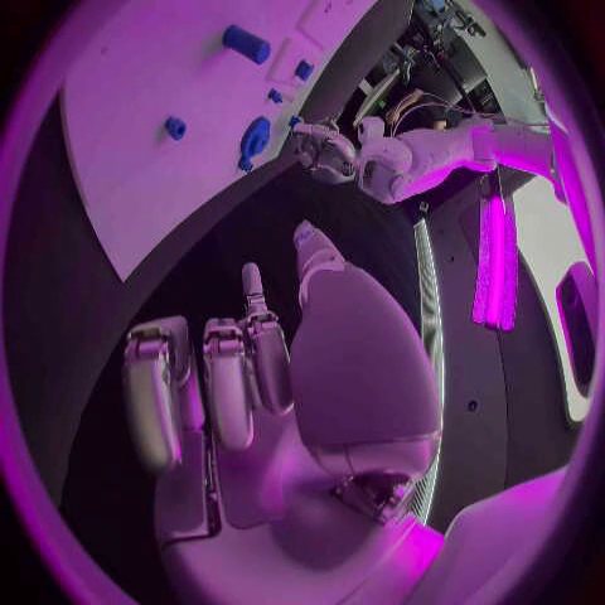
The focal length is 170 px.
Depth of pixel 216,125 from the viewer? 141mm.
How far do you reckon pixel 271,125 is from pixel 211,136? 149mm.
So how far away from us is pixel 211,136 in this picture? 148mm.
